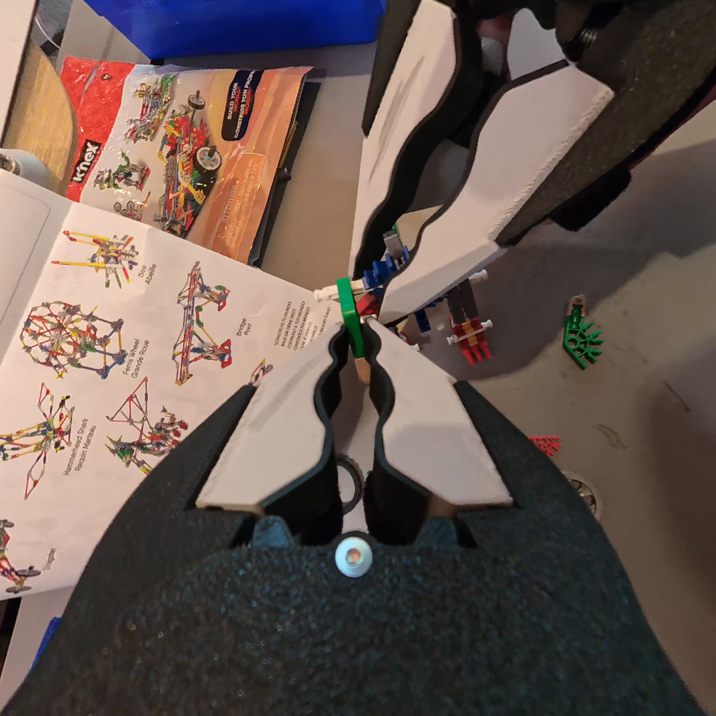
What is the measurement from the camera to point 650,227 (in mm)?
221

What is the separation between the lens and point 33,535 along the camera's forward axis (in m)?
0.145

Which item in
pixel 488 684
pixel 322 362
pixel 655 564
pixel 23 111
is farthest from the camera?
pixel 655 564

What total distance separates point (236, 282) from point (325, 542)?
0.219 m

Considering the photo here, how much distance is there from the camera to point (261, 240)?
0.971 ft

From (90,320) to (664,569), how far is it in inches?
14.19

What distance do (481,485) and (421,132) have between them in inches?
4.39

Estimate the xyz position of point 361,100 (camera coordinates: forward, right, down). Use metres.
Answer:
(0.286, 0.004, -0.233)

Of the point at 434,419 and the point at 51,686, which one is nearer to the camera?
the point at 51,686

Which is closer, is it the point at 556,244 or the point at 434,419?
the point at 434,419

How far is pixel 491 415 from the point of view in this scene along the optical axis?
0.083 metres

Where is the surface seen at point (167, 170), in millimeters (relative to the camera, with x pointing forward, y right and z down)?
(331, -198, -196)

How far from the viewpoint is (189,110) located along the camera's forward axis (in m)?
0.324

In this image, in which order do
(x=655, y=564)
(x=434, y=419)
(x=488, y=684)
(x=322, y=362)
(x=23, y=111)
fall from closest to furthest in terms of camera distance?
(x=488, y=684), (x=434, y=419), (x=322, y=362), (x=23, y=111), (x=655, y=564)

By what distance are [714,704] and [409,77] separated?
37.6 cm

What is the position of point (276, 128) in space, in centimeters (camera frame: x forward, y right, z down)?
(28.2, -7.2, -20.5)

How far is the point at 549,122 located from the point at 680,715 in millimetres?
114

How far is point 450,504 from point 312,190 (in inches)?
11.85

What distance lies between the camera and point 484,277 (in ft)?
0.598

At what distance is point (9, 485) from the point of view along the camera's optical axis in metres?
0.140

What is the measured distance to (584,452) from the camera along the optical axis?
0.736ft

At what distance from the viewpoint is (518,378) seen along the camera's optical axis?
23.9 centimetres

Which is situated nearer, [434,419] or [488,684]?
[488,684]
